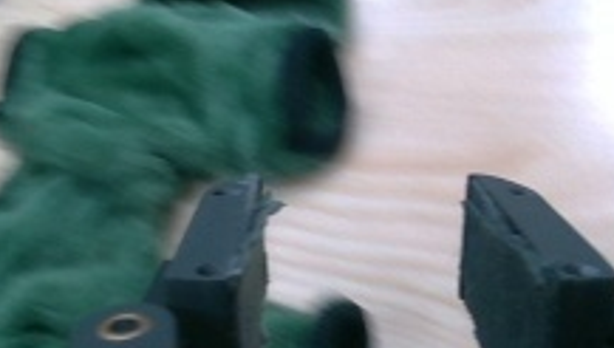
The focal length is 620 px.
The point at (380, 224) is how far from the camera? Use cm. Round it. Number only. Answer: 20
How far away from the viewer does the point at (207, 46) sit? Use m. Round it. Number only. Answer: 0.25
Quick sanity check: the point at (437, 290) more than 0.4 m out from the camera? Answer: no
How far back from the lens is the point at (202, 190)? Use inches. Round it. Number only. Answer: 9
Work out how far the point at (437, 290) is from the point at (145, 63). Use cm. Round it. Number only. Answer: 15
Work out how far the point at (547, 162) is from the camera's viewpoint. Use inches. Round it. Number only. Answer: 8
